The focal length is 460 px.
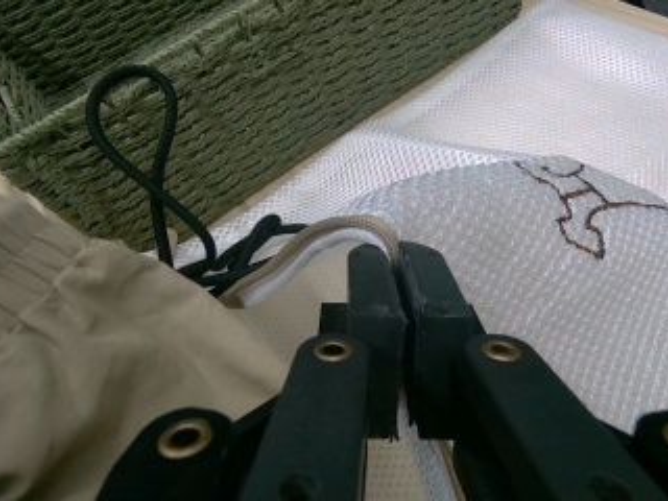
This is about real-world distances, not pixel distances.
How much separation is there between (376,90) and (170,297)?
0.241m

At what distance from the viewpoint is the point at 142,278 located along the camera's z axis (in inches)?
5.80

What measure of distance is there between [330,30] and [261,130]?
75 millimetres

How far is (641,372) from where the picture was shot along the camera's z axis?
17.2 cm

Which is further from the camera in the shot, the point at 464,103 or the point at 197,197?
the point at 464,103

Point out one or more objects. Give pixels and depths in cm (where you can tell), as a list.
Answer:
- black cord (155, 178)
- green woven basket (255, 94): 27.6 cm
- white mesh bag (579, 303)

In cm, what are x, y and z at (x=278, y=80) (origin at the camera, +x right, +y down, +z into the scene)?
(-3.4, -10.4, 27.9)

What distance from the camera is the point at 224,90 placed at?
26.2 cm

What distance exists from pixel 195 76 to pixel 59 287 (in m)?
0.164

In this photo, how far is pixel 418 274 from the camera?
0.092m

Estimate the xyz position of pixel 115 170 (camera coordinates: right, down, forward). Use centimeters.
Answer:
(-12.1, -4.5, 25.7)

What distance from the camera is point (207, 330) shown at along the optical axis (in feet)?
0.488

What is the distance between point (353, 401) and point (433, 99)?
316 millimetres

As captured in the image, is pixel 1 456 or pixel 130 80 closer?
pixel 1 456

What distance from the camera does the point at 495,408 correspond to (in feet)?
0.195

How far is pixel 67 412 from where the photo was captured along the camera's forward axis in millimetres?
99

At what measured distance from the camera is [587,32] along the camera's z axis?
1.132 ft

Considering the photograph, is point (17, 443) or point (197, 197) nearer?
point (17, 443)
